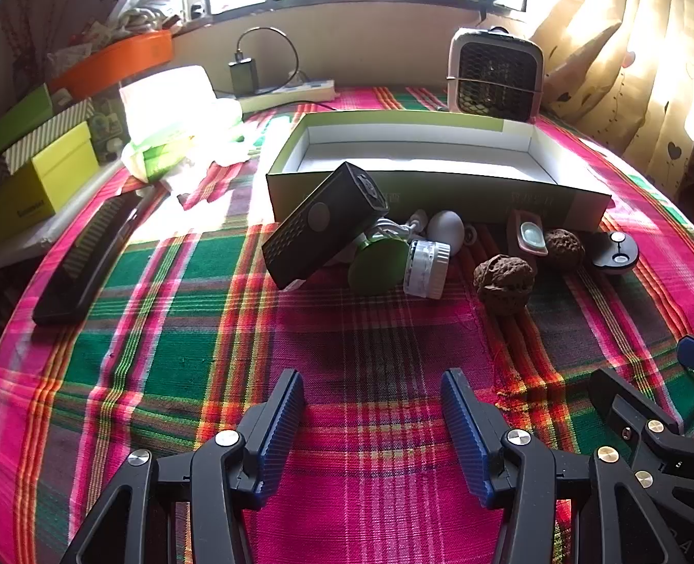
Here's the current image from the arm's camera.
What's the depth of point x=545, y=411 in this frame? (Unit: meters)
0.105 m

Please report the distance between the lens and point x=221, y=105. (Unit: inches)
12.6 in

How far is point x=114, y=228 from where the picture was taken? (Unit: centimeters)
21.2 cm

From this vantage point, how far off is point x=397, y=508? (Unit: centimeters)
8.7 cm

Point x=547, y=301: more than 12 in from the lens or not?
no

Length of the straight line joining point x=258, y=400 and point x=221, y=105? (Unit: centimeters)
35.1 cm

